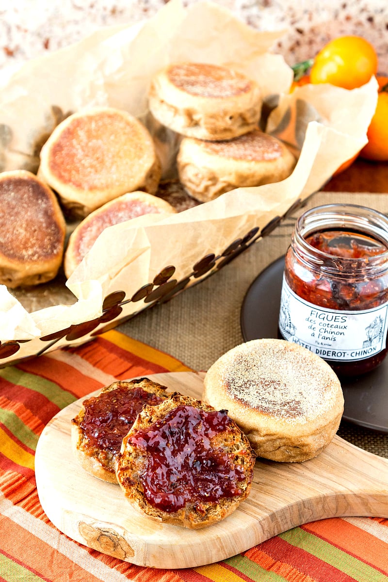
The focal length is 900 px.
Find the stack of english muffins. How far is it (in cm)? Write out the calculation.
Location: (218, 129)
Endpoints: (169, 65), (259, 185)
Size in pixels = sqrt((259 - 169)**2 + (185 - 65)**2) = 150 px
Physical size ~ 11.3 cm
Distance from the camera = focal length * physical size / size in pixels = 900 * 11.3 / 150 = 67.8 cm
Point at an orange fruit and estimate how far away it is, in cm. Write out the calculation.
Location: (345, 63)
Endpoints: (310, 72), (376, 54)
Size in pixels = sqrt((376 - 310)**2 + (72 - 54)**2) = 68 px
Physical size ~ 6.5 cm
Distance from the camera = focal length * physical size / size in pixels = 900 * 6.5 / 68 = 86.0 cm
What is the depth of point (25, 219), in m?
0.641
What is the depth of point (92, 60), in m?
0.733
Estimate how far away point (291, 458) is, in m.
0.504
